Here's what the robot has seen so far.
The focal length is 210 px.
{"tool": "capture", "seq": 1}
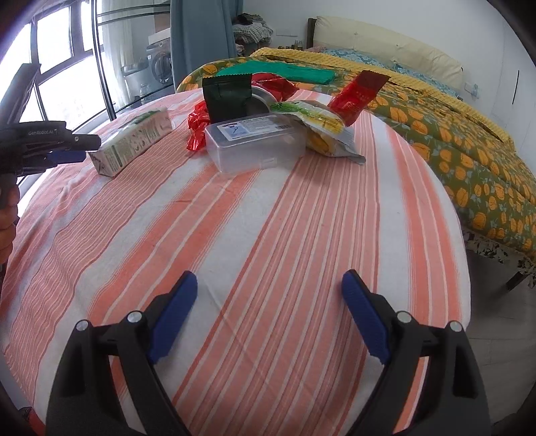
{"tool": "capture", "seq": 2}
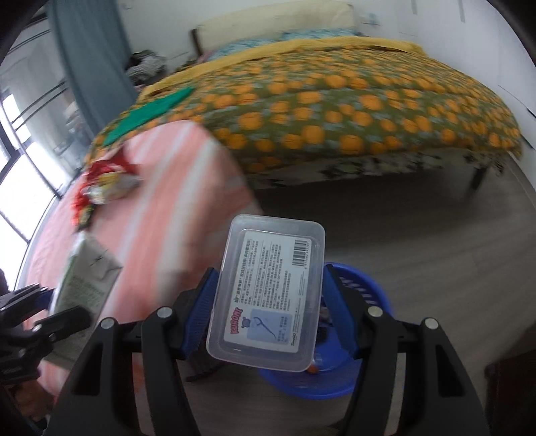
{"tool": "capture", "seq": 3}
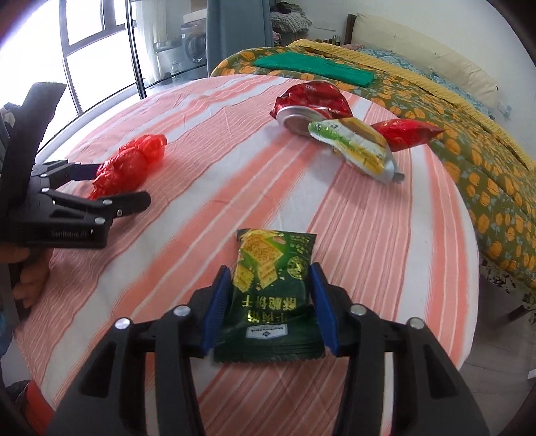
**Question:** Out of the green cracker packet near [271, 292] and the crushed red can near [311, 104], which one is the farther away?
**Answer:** The crushed red can

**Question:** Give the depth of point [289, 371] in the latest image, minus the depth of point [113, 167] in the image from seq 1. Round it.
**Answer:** -9 cm

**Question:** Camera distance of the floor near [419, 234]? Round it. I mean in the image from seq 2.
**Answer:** 59 cm

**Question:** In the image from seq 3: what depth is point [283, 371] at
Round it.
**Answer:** 9 cm

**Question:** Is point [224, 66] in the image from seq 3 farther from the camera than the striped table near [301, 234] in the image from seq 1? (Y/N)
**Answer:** Y

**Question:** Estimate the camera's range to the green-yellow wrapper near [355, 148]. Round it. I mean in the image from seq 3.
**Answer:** 15 cm

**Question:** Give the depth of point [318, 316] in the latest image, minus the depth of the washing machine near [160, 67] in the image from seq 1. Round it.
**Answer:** -155 cm

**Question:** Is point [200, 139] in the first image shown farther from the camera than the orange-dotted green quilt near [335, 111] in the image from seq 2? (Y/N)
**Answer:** N

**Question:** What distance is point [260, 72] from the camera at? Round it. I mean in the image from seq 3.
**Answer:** 46 cm

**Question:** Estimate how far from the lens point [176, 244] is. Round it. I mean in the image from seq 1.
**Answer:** 13 cm

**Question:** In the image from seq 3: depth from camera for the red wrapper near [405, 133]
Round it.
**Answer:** 15 cm

